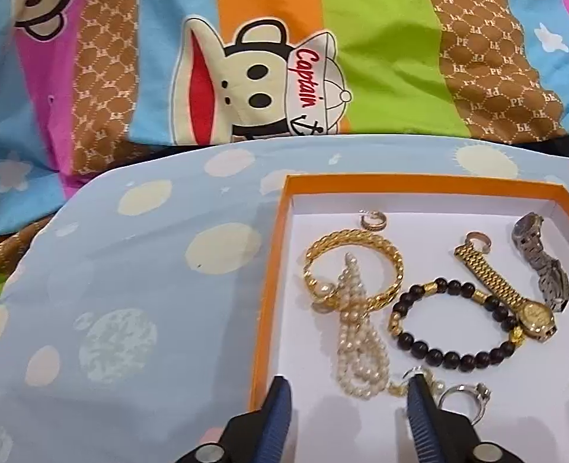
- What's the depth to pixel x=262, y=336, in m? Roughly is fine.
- 0.15 metres.
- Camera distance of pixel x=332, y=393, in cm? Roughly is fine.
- 15 centimetres.
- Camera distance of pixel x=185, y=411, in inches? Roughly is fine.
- 6 inches.
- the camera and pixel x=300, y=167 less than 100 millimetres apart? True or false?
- False.
